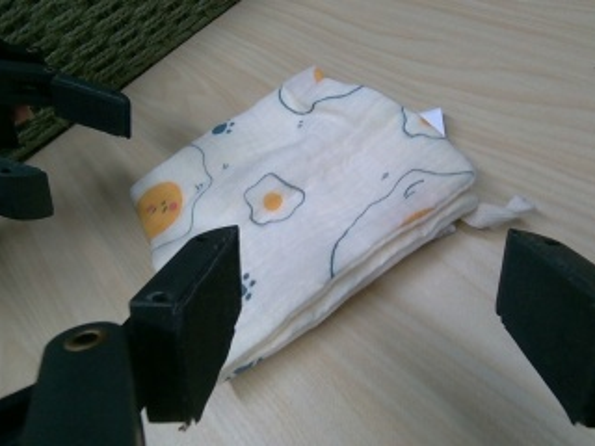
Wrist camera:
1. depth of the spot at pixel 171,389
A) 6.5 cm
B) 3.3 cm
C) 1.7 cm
A)
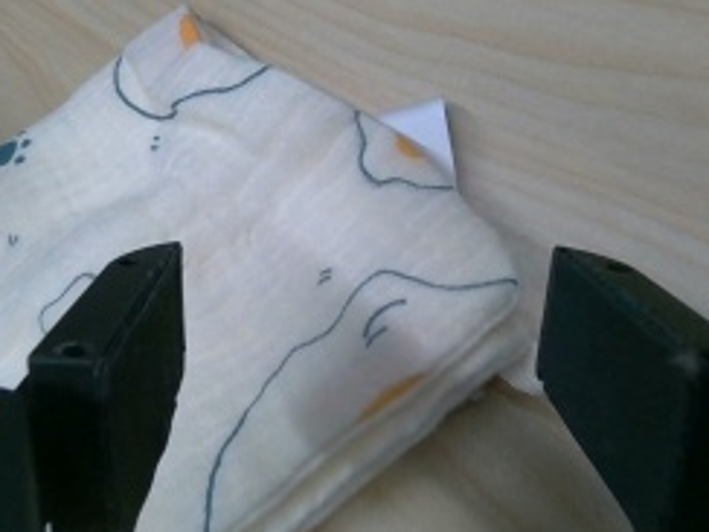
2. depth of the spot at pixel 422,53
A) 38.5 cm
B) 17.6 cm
B)
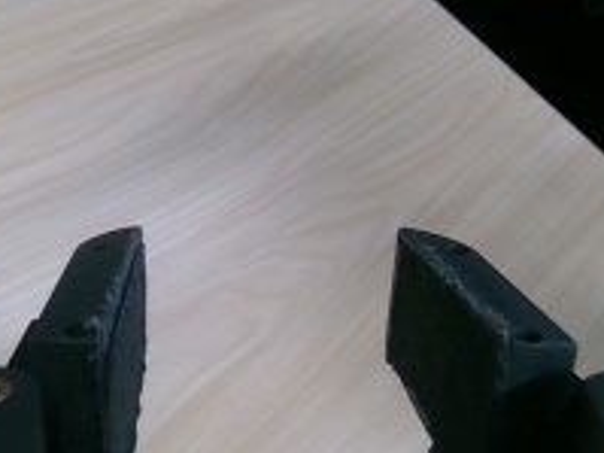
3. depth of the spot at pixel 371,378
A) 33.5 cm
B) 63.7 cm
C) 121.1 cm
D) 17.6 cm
A)
